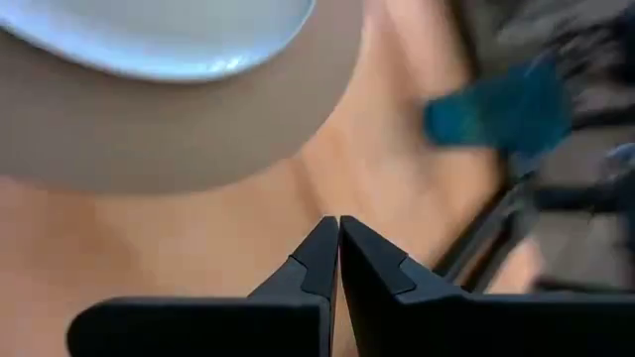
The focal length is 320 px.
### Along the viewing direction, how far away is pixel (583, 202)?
1047 mm or so.

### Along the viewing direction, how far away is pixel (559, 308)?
35 mm or so.

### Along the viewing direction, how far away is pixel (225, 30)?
224 mm or so.

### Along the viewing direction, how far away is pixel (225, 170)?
231 mm or so.

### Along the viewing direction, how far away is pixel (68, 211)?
179 mm or so.

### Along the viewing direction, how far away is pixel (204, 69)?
209 mm or so.

